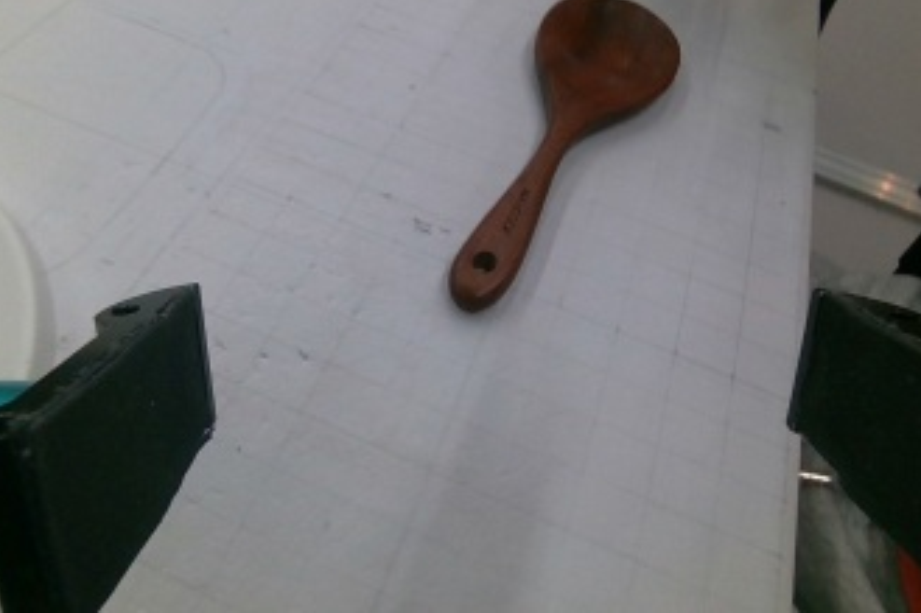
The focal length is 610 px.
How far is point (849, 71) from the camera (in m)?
1.164
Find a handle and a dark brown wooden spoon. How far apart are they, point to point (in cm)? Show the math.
Handle: at (485, 264), depth ≈ 23.8 cm
Dark brown wooden spoon: at (606, 46), depth ≈ 31.0 cm
Difference across the image ≈ 13.2 cm
Depth difference = 31.0 − 23.8 = 7.2 cm
Distance = √(difference across the image² + depth difference²) = √(13.2² + 7.2²) = 15.0 cm
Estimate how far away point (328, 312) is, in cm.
22.6
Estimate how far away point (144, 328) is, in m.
0.076
